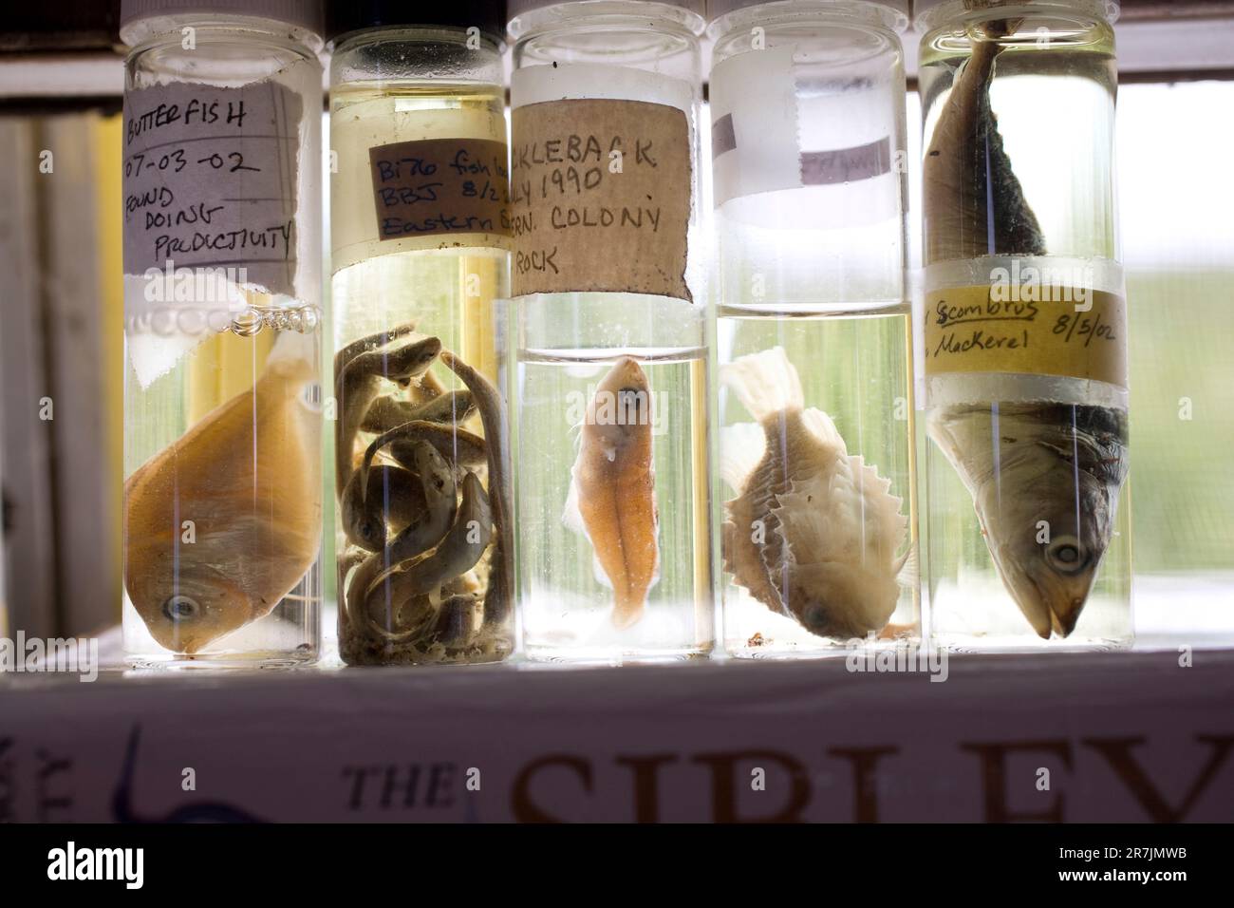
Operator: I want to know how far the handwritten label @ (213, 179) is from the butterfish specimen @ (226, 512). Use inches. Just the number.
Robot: 1.8
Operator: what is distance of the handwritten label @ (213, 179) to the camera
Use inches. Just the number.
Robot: 10.8
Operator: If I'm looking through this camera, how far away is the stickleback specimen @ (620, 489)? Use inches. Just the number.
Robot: 10.9
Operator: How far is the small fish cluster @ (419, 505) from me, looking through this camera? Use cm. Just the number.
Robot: 27.1
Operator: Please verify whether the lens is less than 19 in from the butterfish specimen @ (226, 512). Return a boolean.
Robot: true
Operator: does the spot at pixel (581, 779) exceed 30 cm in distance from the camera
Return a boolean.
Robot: false
